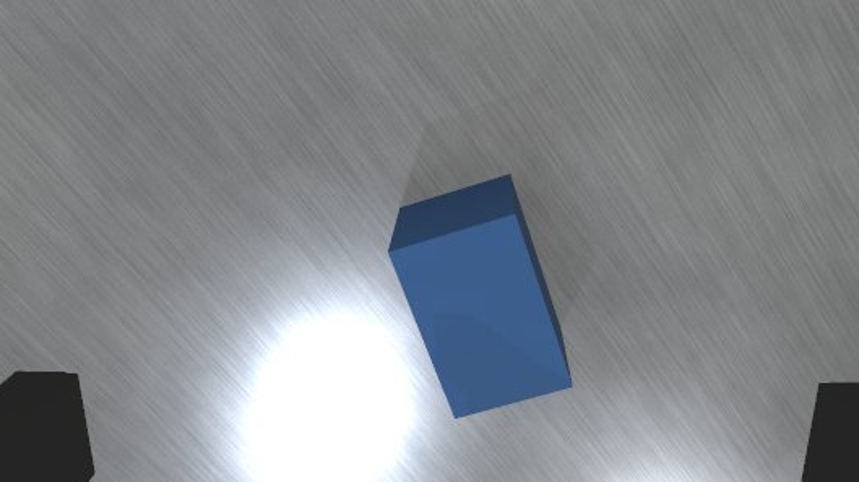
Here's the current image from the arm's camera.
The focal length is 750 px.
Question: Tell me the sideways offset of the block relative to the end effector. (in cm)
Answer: 0.5 right

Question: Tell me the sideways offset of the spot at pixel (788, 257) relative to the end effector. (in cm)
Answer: 10.8 right

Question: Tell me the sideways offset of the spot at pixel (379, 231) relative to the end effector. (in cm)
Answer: 2.8 left

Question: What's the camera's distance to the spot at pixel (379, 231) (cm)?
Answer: 24.9

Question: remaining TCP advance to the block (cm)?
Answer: 10.1

